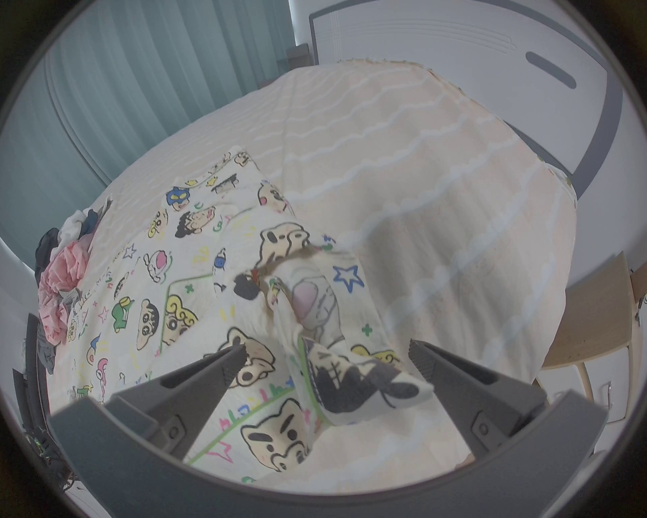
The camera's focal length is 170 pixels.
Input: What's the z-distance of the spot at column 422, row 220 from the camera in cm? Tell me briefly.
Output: Somewhere near 15.6 centimetres.
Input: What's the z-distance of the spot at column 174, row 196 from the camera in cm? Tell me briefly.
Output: Somewhere near 21.0 centimetres.
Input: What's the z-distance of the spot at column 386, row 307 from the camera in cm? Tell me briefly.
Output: Somewhere near 12.2 centimetres.
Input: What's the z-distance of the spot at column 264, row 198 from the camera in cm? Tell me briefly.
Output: Somewhere near 16.2 centimetres.
